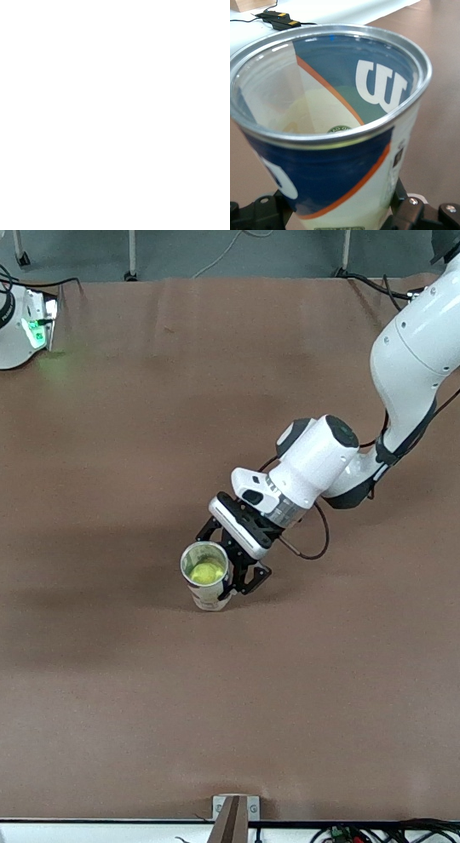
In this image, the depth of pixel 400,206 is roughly 104 millimeters.
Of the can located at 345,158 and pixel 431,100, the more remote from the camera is pixel 431,100.
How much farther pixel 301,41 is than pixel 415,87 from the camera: 35 millimeters.
